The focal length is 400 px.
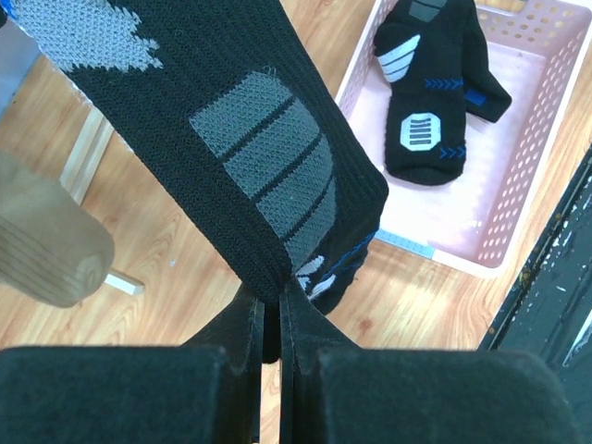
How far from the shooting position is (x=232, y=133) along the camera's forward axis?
0.363 feet

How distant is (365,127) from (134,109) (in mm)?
422

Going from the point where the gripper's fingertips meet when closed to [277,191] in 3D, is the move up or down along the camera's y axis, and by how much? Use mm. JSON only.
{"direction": "up", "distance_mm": 29}

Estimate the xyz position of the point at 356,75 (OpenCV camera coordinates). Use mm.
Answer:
(66, -162, 446)

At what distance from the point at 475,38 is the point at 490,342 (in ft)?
1.067

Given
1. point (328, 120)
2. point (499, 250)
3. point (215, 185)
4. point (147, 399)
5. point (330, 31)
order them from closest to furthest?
1. point (147, 399)
2. point (215, 185)
3. point (328, 120)
4. point (499, 250)
5. point (330, 31)

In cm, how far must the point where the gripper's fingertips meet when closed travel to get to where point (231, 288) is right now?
34.9

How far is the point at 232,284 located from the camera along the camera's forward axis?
1.592ft

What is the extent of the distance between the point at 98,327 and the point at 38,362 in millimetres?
533

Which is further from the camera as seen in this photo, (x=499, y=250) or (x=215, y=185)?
(x=499, y=250)

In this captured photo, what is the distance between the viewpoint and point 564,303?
440 millimetres

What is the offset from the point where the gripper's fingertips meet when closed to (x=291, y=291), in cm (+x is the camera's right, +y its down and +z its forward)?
(0.6, 0.0, -3.4)

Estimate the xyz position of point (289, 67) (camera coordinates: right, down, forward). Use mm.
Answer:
(-2, -49, 127)

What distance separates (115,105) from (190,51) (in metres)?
0.025

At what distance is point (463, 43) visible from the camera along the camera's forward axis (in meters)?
0.430

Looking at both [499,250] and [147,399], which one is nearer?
[147,399]

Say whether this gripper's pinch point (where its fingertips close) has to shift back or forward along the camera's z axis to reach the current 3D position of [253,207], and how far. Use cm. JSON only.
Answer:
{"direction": "back", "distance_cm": 3.4}

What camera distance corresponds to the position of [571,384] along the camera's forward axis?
424mm

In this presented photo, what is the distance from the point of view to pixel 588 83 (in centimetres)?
47.4

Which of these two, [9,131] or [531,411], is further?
[9,131]

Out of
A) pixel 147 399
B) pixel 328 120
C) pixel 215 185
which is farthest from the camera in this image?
pixel 328 120

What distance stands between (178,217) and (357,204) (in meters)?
0.400

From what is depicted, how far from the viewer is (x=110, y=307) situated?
1.635 ft

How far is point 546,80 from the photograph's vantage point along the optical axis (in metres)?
0.452

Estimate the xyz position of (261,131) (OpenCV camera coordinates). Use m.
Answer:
(-0.010, -0.026, 0.116)

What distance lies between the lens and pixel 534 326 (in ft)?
1.444

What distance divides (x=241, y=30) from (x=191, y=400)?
10.9 centimetres
